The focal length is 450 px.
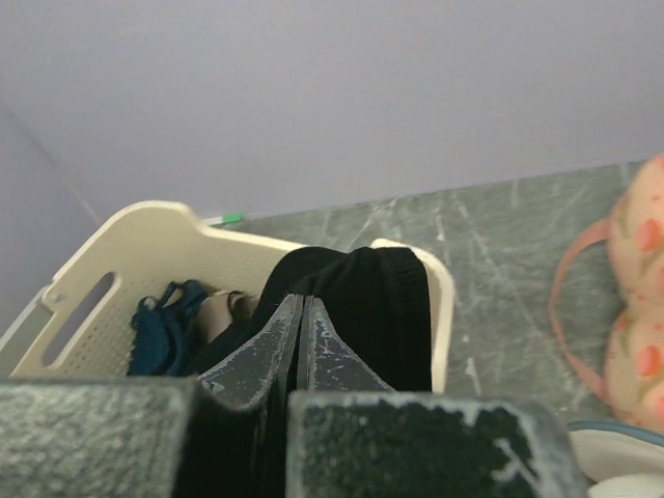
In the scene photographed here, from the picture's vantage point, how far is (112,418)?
32 mm

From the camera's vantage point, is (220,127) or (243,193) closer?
(220,127)

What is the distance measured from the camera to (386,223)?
66.2 centimetres

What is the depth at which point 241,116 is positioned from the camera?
587mm

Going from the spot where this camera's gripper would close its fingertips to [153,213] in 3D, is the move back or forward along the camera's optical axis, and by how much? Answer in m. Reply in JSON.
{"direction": "forward", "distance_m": 0.333}

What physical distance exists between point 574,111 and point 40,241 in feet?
2.407

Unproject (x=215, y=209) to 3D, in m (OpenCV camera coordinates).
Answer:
(-0.188, -0.064, 0.719)

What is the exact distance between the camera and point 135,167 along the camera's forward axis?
2.130 feet

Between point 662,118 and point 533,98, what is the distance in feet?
0.617

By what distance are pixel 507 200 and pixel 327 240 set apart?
0.267 m

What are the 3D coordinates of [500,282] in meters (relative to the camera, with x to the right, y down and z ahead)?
(0.212, 0.042, 0.564)

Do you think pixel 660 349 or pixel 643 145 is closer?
pixel 660 349

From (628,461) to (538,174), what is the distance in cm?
43.1

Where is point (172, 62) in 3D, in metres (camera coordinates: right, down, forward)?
(-0.189, -0.222, 0.529)

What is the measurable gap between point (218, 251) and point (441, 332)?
278 millimetres

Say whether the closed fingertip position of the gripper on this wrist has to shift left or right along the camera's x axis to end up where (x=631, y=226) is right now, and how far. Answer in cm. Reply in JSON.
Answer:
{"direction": "right", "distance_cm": 29.1}

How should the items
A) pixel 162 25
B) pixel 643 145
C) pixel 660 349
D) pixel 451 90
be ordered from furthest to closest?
pixel 643 145 > pixel 451 90 > pixel 162 25 > pixel 660 349

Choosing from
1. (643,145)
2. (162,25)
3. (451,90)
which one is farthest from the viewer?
(643,145)

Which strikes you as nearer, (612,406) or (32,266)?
(612,406)

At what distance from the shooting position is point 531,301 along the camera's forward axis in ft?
1.768

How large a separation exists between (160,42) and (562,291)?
55.7 cm

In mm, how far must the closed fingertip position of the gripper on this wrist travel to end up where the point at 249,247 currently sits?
336

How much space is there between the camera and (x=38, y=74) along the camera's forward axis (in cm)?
53.5

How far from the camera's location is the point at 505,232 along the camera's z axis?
0.610 m

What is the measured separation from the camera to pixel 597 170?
64.9cm

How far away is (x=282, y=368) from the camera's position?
0.278ft

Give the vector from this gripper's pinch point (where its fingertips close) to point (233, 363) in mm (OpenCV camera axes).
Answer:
(-11, 4, -62)
